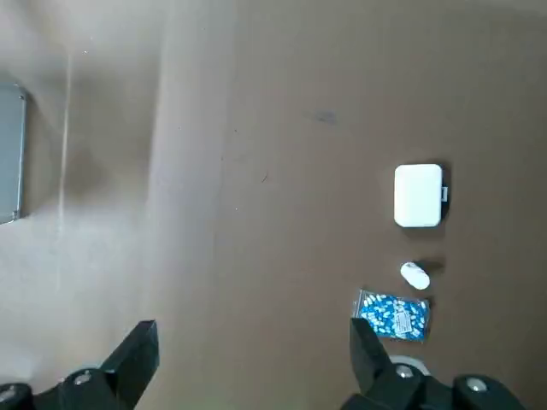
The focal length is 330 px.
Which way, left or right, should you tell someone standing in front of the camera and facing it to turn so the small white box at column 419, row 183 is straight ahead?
Left.
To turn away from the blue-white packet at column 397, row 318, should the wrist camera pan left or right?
Left.
